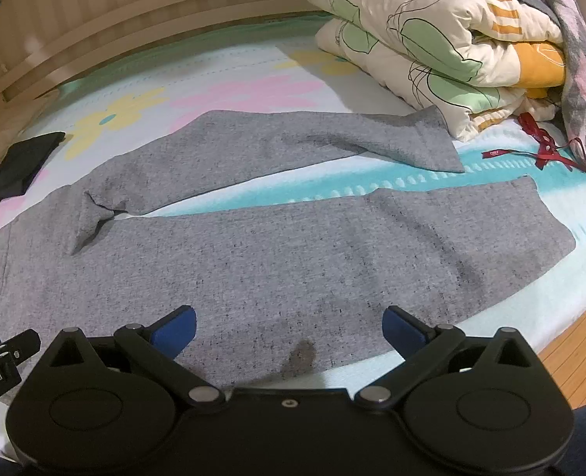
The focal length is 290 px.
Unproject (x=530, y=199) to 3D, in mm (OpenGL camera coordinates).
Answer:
(337, 58, -310)

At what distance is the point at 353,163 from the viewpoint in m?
0.370

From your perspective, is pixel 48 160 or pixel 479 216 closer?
pixel 479 216

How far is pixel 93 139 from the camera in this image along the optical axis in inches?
21.35

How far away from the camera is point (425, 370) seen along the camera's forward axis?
64 millimetres

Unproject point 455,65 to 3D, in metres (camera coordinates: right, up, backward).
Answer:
(0.221, 0.238, -0.300)

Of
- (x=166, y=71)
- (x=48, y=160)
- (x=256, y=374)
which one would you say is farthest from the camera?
(x=166, y=71)

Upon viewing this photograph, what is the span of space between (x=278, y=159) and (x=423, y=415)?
36.6cm

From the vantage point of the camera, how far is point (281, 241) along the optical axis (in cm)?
30.5

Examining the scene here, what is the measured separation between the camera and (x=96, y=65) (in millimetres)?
836

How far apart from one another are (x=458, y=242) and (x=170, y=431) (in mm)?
314

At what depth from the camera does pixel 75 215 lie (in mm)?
345

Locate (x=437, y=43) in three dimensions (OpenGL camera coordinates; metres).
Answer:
(0.189, 0.257, -0.284)

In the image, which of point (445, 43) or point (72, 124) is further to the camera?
point (72, 124)

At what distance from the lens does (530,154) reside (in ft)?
1.192

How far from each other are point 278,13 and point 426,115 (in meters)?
0.898

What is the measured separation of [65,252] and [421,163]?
1.639 feet

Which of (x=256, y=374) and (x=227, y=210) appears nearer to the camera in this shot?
(x=256, y=374)

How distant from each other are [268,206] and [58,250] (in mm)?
311

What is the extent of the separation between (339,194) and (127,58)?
1.119 meters

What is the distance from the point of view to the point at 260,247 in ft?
0.993

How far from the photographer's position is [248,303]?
0.881ft

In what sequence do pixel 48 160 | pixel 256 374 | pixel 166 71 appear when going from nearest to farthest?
pixel 256 374
pixel 48 160
pixel 166 71
